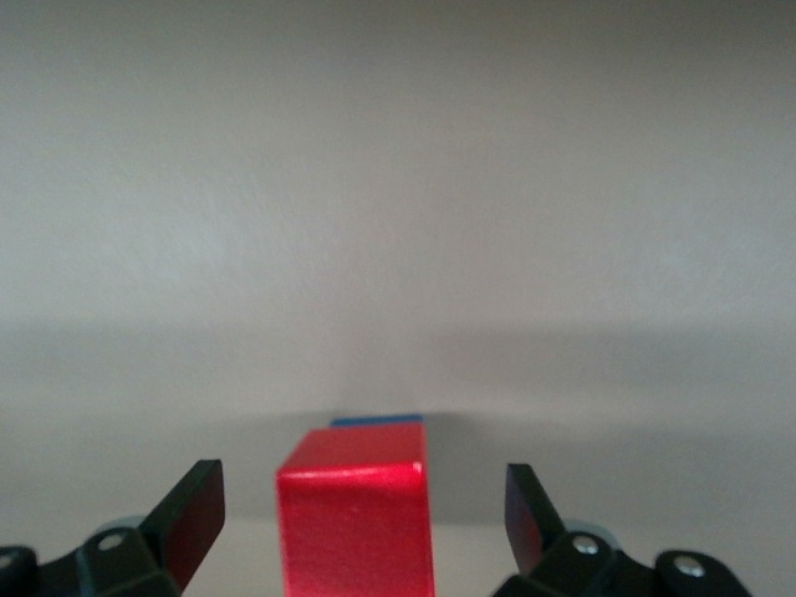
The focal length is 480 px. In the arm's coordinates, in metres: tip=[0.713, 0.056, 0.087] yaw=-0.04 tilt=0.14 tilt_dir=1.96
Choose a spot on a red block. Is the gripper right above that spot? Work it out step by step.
Red block: at (357, 525)
Spot straight below the gripper: (370, 473)
Offset right in the picture: about -0.004 m
Offset up in the picture: about -0.017 m
Picture right, in the arm's axes = (cos(yaw), sin(yaw)) = (cos(-0.04), sin(-0.04)) = (0.999, -0.040)
Picture up, in the arm's axes = (-sin(yaw), cos(yaw)) = (0.040, 0.999)
Move = offset right * picture right + offset up * picture up = -0.004 * (0.999, -0.040) + (-0.017) * (0.040, 0.999) = (-0.005, -0.017) m
Goal = tip + move = (0.713, 0.056) + (-0.005, -0.017) = (0.708, 0.039) m
Length of the move = sqrt((-0.005)^2 + (-0.017)^2) = 0.018 m
Lined up (within 0.02 m)? 0.018 < 0.02, so yes
